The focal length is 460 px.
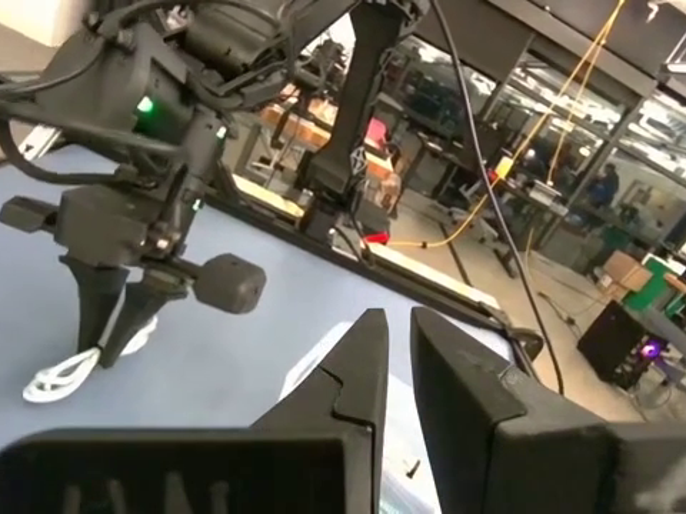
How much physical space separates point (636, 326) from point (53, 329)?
3398 millimetres

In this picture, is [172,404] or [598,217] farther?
[598,217]

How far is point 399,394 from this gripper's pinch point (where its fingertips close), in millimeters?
413

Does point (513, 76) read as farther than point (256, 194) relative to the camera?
Yes

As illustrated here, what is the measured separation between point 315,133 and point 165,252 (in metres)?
1.356

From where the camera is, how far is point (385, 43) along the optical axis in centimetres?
53.8

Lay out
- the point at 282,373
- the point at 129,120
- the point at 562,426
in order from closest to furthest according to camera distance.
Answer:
the point at 562,426
the point at 129,120
the point at 282,373

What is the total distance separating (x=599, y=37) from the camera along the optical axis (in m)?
3.754

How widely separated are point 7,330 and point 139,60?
231mm

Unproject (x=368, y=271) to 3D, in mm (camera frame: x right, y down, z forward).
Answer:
(40, 23, 725)

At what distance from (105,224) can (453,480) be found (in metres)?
0.276

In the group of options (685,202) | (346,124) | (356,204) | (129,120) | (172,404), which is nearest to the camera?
(129,120)

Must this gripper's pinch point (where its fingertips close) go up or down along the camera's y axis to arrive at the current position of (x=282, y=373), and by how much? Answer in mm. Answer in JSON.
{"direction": "down", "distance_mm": 94}

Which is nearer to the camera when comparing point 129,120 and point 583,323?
point 129,120

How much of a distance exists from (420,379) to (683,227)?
210.72 inches

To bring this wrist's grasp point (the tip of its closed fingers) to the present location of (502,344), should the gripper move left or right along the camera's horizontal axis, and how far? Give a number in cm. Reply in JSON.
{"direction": "right", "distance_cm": 23.9}

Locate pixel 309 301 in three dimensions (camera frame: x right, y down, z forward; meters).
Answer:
(-0.041, 0.056, 0.587)

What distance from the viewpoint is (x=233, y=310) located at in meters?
0.322

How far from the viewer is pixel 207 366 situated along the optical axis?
0.415m

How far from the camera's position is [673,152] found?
411.0cm

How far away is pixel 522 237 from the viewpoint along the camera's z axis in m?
4.420

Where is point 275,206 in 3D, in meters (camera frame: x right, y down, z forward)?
(-0.109, -0.082, 0.763)

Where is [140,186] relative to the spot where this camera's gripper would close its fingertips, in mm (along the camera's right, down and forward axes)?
(-148, -64, 203)

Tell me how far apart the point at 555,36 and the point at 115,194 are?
14.352 feet

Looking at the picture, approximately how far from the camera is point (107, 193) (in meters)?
0.301

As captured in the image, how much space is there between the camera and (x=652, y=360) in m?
2.973

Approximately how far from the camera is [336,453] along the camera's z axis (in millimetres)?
35
